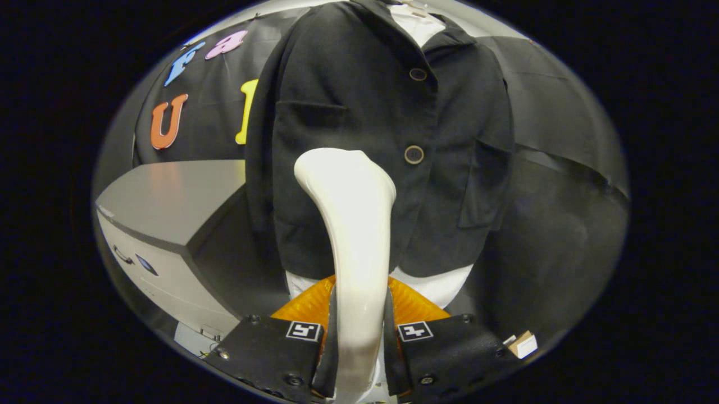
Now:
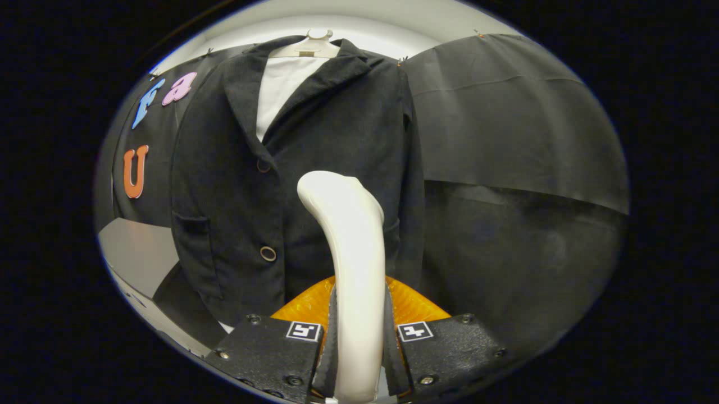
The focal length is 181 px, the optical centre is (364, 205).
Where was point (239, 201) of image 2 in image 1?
[393, 99]
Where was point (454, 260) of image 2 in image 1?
[512, 216]
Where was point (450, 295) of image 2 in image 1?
[502, 252]
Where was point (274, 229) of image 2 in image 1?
[430, 132]
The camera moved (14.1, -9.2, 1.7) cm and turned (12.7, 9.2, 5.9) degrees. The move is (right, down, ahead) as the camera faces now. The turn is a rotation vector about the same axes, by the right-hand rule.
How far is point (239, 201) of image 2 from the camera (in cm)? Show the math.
Match in image 1: (393, 99)
Lens distortion: too large to triangulate
Depth ≈ 17.8 cm
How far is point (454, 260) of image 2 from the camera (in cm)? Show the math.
Match in image 1: (512, 216)
Lens distortion: too large to triangulate
Depth ≈ 47.6 cm
